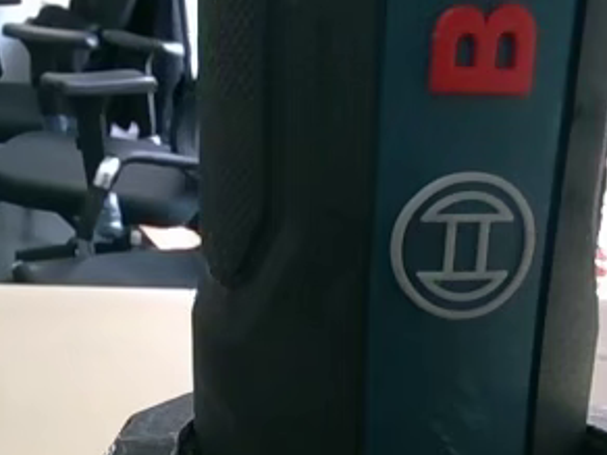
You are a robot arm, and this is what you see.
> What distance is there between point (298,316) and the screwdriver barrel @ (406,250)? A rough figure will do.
1 cm
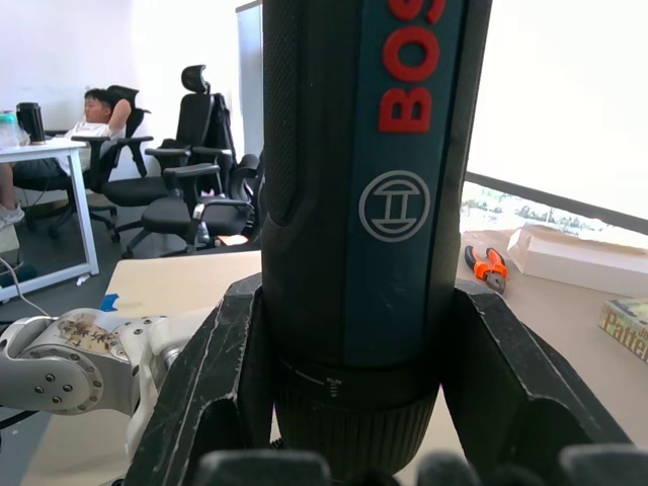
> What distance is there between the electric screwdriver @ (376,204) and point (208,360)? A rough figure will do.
4 cm
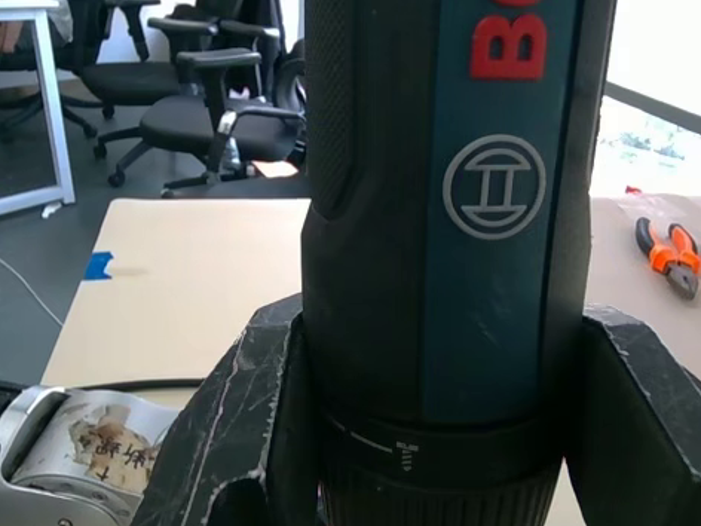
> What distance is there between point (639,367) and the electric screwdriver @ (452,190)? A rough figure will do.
3 cm
